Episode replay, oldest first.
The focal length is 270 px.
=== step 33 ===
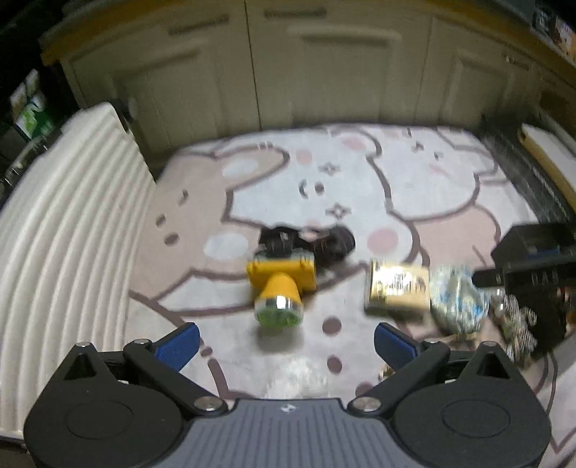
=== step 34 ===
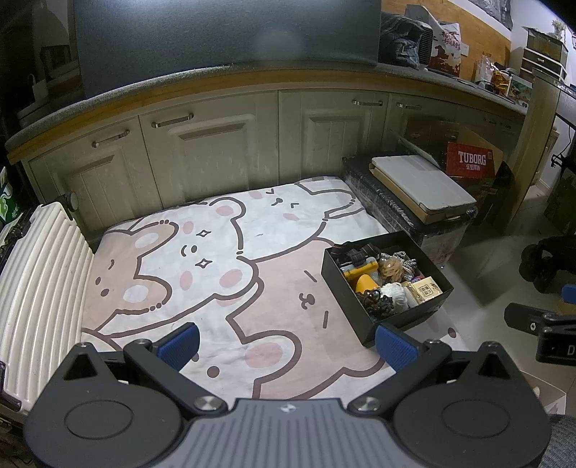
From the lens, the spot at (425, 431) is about 4.4 cm away.
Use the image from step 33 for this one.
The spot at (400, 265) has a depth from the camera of 30.2 cm.
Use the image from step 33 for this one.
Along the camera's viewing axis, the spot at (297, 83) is 41.4 cm out.
